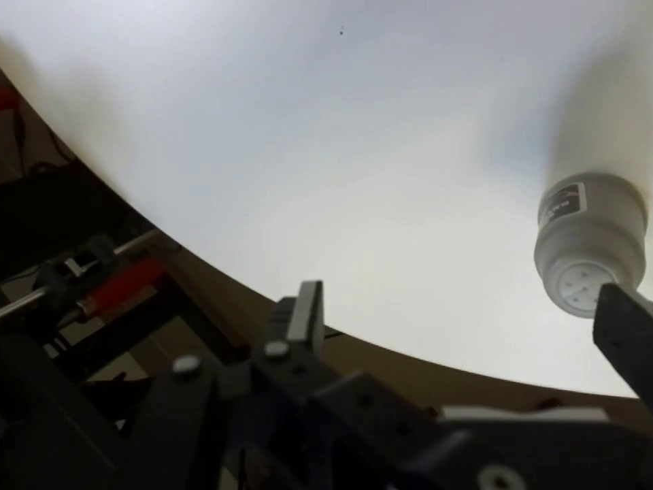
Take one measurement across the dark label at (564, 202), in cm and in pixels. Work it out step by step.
Real size: about 2.0 cm
Edges: (541, 211), (585, 194)
Size in the image = sqrt((585 - 541)^2 + (211 - 194)^2) = 47 px
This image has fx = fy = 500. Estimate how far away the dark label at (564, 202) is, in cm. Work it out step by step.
Distance from the camera = focal length * real size / size in the image = 500 * 2.0 / 47 = 21.3 cm
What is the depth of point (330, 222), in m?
0.31
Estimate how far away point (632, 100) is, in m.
0.22
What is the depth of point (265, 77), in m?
0.28
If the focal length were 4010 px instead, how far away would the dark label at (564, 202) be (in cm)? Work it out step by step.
Distance from the camera = focal length * real size / size in the image = 4010 * 2.0 / 47 = 170.6 cm
